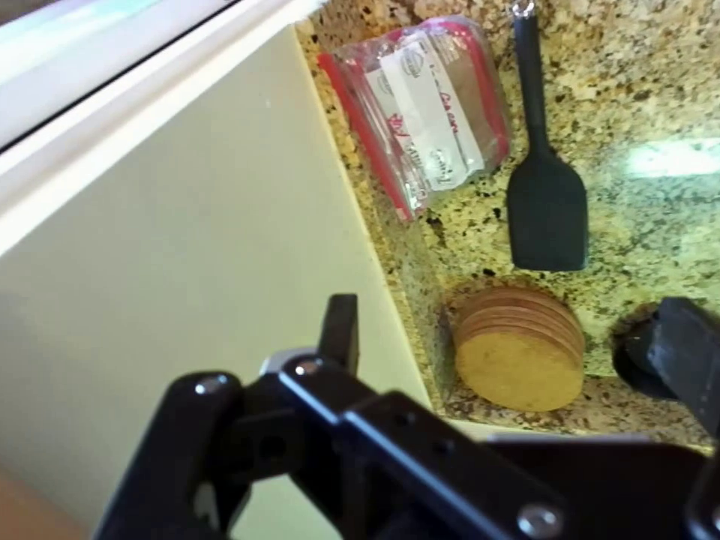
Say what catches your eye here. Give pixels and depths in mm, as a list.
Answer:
- black spatula (547, 210): 646 mm
- red-edged plastic bag (421, 112): 549 mm

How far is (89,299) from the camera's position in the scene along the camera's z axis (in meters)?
0.341

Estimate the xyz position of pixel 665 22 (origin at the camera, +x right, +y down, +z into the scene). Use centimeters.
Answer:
(27.8, -22.6, 48.0)

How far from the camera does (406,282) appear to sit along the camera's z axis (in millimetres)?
715

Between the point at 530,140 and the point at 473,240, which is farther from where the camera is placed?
the point at 473,240

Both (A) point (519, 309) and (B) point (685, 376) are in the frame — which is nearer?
(B) point (685, 376)

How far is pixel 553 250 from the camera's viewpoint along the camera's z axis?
0.668 meters

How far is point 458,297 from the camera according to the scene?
82.3 cm

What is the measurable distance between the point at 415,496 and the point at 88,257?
1.023 feet

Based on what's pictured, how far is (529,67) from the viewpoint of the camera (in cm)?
54.0

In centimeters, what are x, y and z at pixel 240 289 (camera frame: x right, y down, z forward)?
(-9.7, 1.6, 46.2)

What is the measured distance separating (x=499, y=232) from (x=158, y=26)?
44.9 cm

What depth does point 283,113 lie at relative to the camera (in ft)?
1.677

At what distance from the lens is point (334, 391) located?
10.9cm

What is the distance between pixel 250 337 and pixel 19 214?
0.646 feet

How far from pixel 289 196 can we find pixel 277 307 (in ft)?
0.342

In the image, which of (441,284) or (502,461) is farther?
(441,284)

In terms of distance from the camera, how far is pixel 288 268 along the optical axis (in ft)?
1.718
